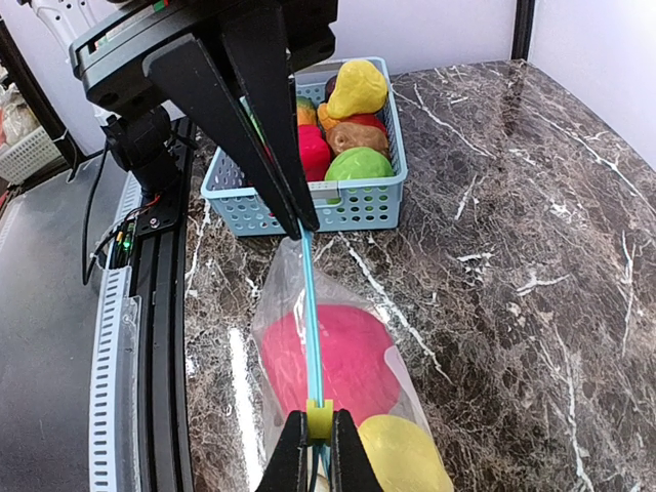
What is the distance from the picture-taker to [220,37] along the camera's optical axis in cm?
9.3

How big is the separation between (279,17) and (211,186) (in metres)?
0.286

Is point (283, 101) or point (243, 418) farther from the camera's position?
point (243, 418)

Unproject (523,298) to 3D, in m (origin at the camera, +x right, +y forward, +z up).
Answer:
(0.203, 0.305, -0.051)

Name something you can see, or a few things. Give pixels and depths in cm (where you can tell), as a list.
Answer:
- zip-top bag (277, 292)
- blue zipper strip (309, 308)
- yellow-green slider (320, 418): 9.1 cm

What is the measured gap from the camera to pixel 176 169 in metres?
0.485

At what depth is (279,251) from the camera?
15.05 inches

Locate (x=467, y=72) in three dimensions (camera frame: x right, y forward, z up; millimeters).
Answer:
(288, 579, 336)

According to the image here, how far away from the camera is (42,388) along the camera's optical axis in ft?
1.049

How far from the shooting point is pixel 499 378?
0.266 meters

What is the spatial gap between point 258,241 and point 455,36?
574mm

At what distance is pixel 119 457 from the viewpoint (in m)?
0.266

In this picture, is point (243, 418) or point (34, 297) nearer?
point (243, 418)

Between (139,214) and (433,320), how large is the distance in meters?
0.407

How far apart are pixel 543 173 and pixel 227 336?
17.28 inches

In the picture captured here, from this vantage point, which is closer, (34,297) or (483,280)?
(483,280)

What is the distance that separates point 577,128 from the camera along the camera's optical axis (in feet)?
1.453

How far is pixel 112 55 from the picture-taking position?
0.293 ft
